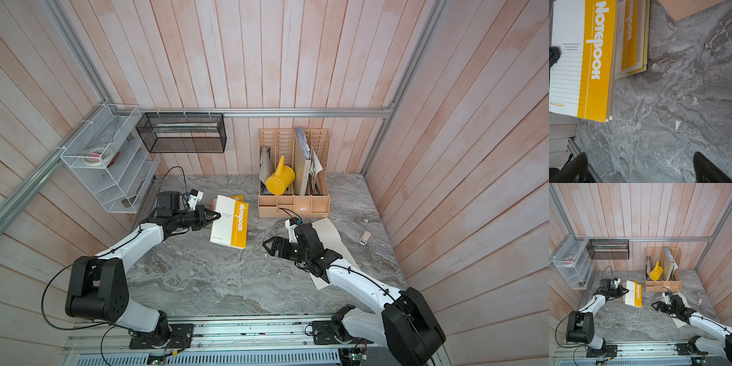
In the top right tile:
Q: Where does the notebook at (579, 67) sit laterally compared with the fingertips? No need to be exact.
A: left: 11 cm
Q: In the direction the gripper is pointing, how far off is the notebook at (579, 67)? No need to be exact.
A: around 13 cm
